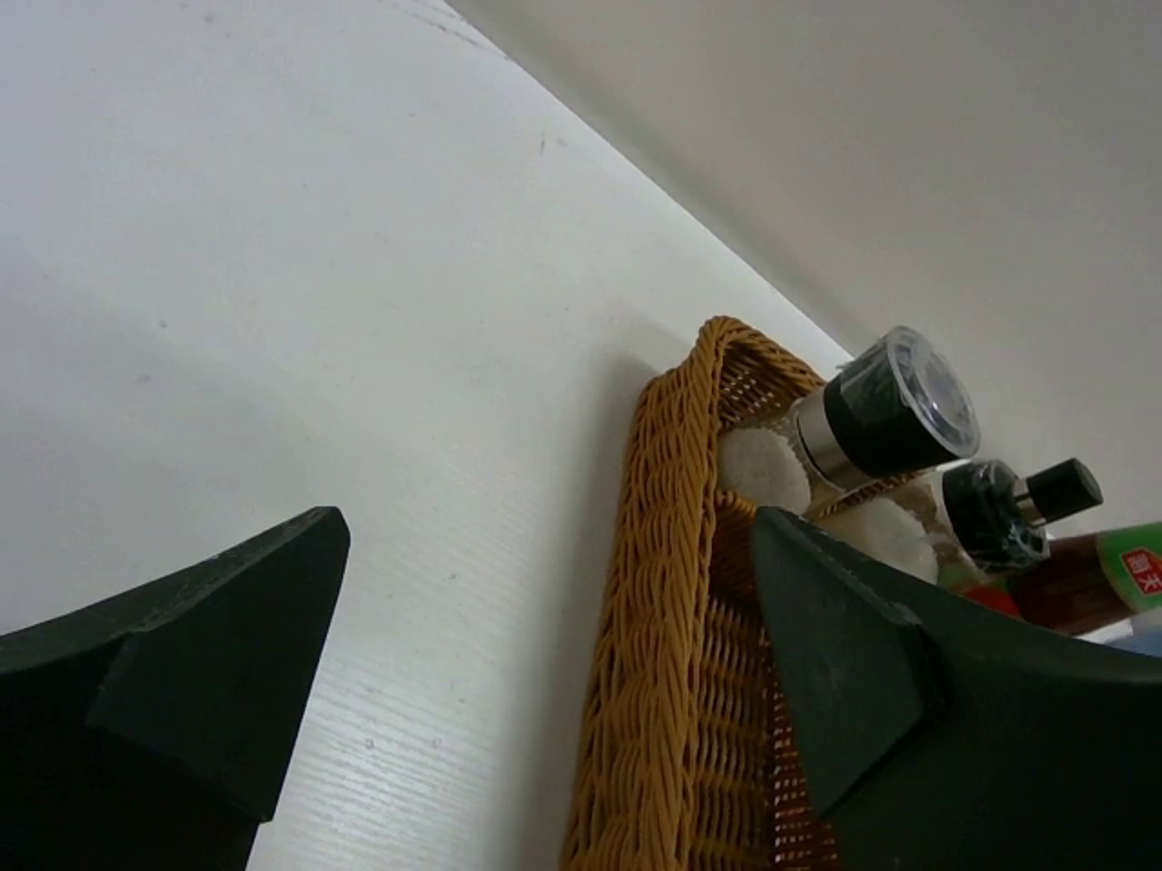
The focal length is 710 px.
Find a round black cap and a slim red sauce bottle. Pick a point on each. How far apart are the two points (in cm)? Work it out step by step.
Round black cap: pixel (1063, 490), depth ≈ 33.1 cm
Slim red sauce bottle: pixel (1099, 579), depth ≈ 34.2 cm
Difference across the image ≈ 5.1 cm
Depth difference = 34.2 - 33.1 = 1.1 cm
Straight-line distance = √(difference across the image² + depth difference²) = √(5.1² + 1.1²) = 5.2 cm
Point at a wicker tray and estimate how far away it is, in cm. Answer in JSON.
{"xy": [687, 766], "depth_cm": 23.0}
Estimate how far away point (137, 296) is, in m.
0.25
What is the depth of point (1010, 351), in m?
0.62
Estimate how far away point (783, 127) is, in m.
0.52
